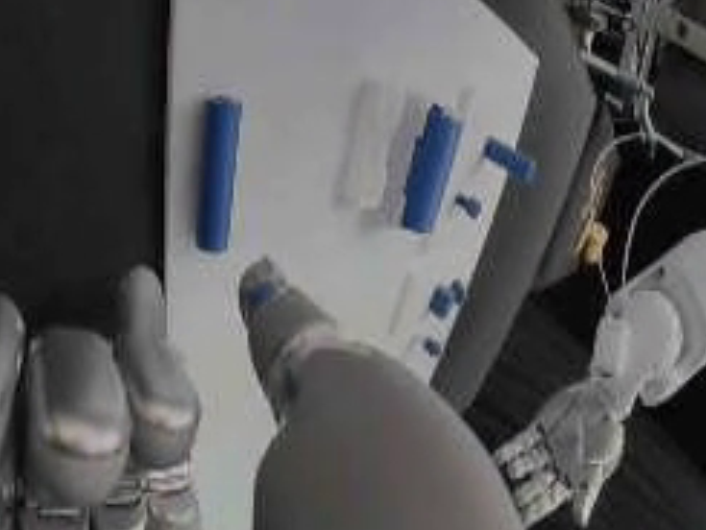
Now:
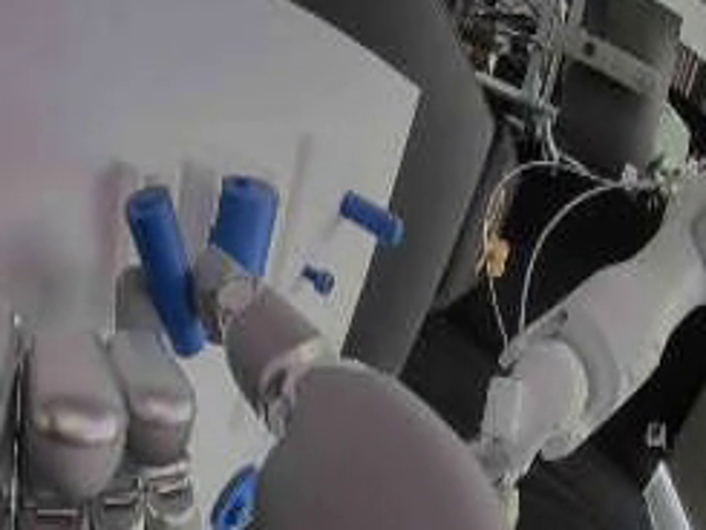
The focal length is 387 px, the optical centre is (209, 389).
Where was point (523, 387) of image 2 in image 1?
[627, 328]
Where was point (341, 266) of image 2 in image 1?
[486, 197]
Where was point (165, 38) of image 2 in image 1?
[395, 0]
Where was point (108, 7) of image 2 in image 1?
out of view
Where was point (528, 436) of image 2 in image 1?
[631, 376]
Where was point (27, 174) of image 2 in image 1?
[317, 71]
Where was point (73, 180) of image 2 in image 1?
[340, 84]
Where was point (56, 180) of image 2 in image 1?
[331, 81]
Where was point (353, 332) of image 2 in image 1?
[478, 274]
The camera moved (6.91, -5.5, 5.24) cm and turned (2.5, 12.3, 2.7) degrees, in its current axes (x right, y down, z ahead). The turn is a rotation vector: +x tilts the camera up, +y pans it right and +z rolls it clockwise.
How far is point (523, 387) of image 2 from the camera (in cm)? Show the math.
In image 1: (627, 328)
Lens distortion: too large to triangulate
Depth ≈ 30.4 cm
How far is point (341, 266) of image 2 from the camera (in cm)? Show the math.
In image 1: (486, 197)
Lens distortion: too large to triangulate
Depth ≈ 29.4 cm
